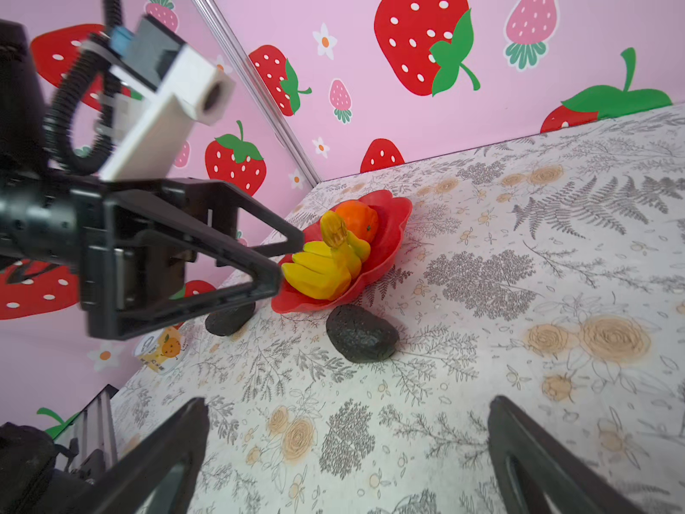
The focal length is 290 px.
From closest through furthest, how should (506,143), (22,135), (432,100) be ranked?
1. (22,135)
2. (506,143)
3. (432,100)

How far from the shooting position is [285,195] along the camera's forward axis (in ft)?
3.015

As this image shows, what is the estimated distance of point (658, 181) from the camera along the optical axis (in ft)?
0.927

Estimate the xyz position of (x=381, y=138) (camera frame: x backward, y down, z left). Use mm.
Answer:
(-699, -274, -97)

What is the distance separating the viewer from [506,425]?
3.25 inches

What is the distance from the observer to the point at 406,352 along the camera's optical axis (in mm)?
303

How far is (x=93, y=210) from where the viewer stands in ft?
0.467

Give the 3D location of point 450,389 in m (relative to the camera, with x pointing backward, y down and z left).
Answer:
(-0.253, 0.109, -0.095)

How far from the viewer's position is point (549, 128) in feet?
1.553

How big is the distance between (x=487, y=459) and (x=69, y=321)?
78.3cm

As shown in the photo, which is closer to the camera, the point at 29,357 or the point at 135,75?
the point at 135,75

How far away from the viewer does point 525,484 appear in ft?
0.261

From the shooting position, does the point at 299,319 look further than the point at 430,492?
Yes

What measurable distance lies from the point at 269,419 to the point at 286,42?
75.6 centimetres

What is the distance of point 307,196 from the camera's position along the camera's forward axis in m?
0.885

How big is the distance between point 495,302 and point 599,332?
0.083 m

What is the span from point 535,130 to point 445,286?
0.353 m

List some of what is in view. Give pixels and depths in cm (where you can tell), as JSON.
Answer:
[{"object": "red fruit bowl", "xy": [391, 240]}, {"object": "small tan can", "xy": [162, 350], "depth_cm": 53.8}, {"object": "orange", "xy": [358, 217], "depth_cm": 42.3}]
